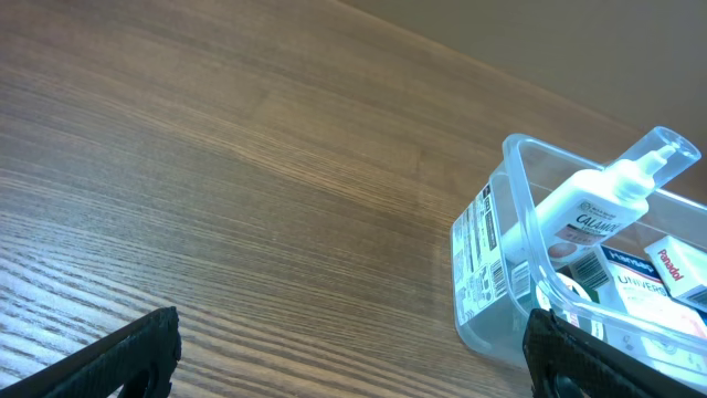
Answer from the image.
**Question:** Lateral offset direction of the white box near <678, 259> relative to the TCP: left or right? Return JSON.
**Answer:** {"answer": "right"}

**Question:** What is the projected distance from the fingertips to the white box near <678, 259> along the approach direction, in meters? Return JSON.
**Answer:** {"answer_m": 0.159}

